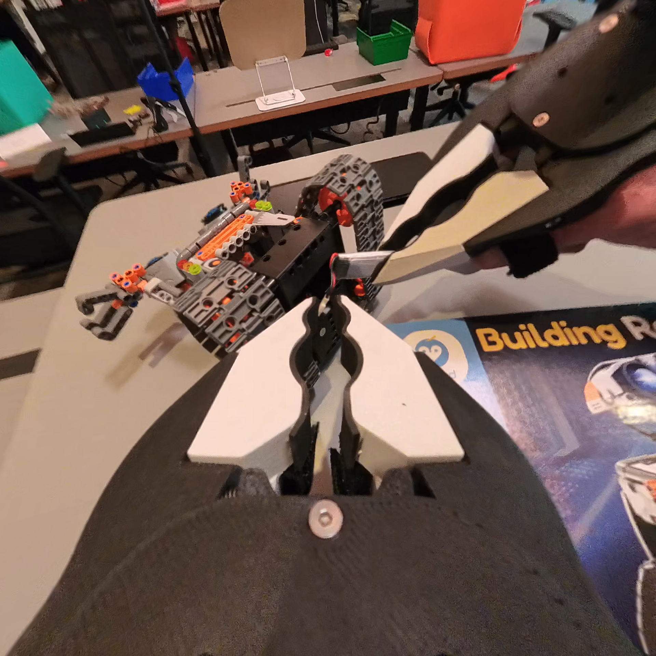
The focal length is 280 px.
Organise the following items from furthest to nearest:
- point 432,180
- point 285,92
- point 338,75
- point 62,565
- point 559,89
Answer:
point 338,75 → point 285,92 → point 62,565 → point 432,180 → point 559,89

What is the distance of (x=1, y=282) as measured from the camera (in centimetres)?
125.5

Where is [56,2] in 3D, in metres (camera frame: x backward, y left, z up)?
(-4.396, 4.341, 5.198)

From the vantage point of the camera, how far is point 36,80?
1482 mm

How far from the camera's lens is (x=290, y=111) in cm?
129.6

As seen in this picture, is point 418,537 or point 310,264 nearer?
point 418,537

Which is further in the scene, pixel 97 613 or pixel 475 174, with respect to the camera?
pixel 475 174

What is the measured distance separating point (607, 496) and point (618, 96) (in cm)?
17.9

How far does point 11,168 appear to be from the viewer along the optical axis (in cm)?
121.3

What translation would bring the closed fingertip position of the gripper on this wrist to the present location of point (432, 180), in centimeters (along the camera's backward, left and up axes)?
(-1.7, -6.3, 7.5)

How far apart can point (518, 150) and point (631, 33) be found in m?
0.049

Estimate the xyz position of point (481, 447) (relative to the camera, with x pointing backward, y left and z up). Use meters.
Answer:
(-0.065, -0.036, -0.028)

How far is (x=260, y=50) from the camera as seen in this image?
1223 millimetres

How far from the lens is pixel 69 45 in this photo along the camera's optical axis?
65.17 inches

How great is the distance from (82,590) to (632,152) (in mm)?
200

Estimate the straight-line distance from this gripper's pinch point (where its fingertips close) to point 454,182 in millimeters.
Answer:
99

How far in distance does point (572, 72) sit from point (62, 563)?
41.4cm

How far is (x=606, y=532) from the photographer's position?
0.129 meters

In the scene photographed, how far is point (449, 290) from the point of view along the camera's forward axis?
283 millimetres

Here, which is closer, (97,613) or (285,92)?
(97,613)

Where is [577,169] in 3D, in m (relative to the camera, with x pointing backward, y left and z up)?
(-0.117, -0.106, 0.067)

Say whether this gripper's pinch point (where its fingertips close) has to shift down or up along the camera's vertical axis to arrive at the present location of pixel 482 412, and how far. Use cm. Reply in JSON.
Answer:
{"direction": "down", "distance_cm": 3.8}

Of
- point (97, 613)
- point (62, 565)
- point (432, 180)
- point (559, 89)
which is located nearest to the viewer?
point (97, 613)

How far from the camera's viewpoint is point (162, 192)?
44.1 cm

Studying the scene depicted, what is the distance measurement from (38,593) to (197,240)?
0.267 m

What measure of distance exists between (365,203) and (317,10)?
2.575m

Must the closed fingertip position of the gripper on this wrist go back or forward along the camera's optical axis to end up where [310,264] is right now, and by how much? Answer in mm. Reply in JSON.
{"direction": "forward", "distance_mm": 28}
